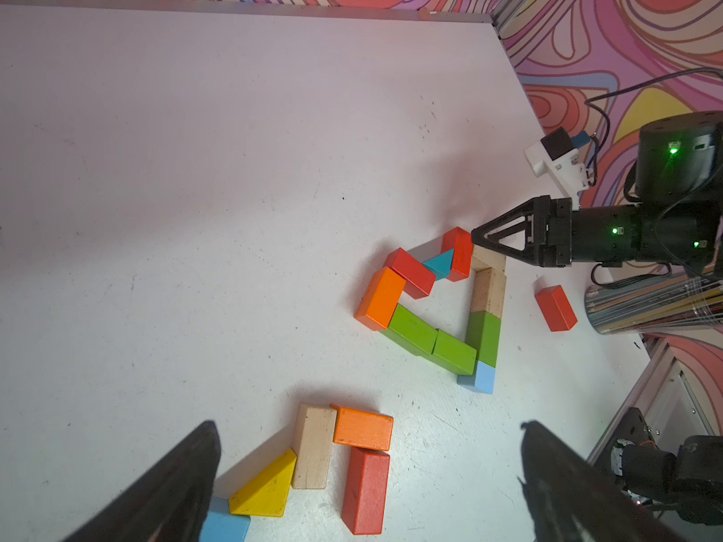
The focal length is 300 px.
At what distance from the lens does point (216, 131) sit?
0.324 m

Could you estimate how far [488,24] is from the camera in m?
0.609

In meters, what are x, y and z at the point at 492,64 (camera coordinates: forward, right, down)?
(0.579, 0.254, -0.375)

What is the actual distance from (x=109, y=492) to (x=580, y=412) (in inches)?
22.74

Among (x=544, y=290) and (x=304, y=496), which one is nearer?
(x=304, y=496)

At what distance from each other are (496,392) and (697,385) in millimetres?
541

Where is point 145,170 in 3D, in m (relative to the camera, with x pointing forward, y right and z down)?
(0.288, -0.204, -0.089)

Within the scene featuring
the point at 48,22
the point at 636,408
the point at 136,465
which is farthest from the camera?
the point at 636,408

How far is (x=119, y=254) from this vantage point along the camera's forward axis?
265 mm

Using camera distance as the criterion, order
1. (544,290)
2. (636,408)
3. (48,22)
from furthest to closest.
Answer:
(636,408)
(544,290)
(48,22)

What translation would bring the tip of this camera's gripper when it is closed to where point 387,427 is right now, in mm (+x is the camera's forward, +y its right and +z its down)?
(204, 24, 95)

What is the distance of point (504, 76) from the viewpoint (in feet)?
1.930

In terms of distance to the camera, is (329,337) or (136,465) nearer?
(136,465)

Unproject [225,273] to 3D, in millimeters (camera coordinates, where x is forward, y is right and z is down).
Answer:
(297, -132, 2)

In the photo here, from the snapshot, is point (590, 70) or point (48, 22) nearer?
point (48, 22)

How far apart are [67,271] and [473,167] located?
1.667ft

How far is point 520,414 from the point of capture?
414mm

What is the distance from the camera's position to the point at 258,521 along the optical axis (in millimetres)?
265

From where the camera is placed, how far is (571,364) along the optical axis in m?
0.480

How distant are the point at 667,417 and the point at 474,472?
46.8 cm

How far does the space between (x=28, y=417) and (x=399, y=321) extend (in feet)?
0.996

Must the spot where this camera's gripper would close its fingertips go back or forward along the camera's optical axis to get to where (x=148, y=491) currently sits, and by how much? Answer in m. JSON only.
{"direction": "back", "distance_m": 0.028}

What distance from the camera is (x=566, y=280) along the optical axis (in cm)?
52.4

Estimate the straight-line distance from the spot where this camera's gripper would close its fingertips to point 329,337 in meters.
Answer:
0.233

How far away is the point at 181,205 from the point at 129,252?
5.9 cm

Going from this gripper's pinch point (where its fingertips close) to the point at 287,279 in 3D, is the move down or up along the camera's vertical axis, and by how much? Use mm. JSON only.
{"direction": "up", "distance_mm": 41}

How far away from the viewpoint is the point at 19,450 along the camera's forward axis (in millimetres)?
217
